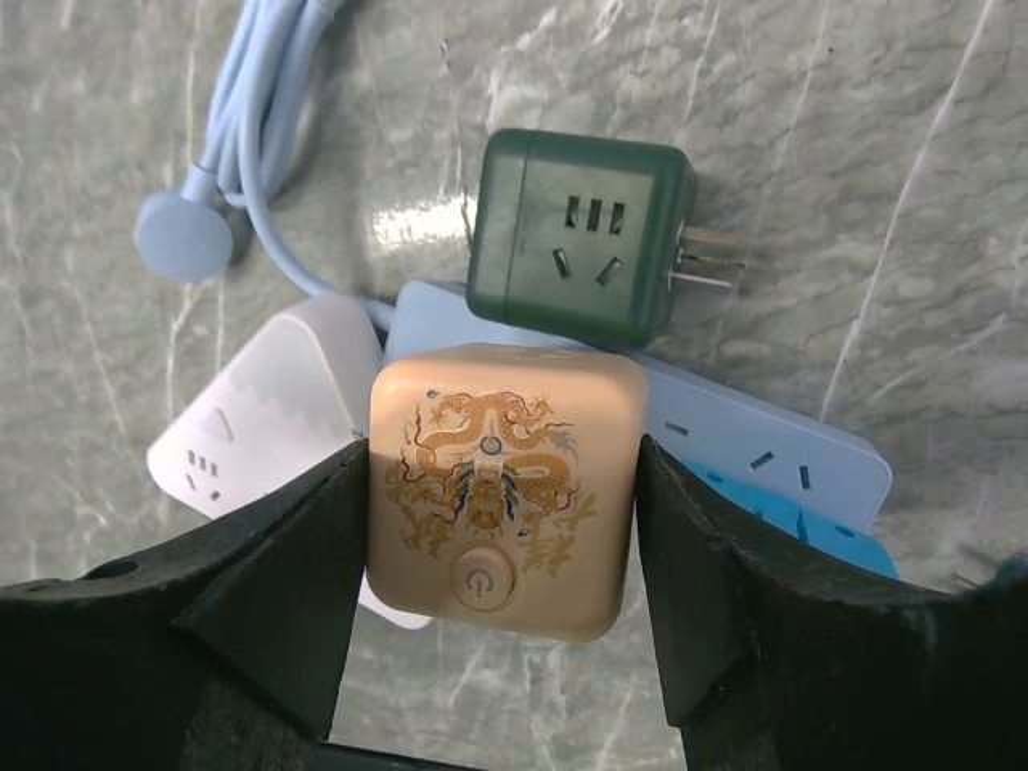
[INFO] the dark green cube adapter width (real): 5.9 centimetres.
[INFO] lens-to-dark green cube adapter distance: 17.3 centimetres.
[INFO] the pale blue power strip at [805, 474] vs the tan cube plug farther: The pale blue power strip.
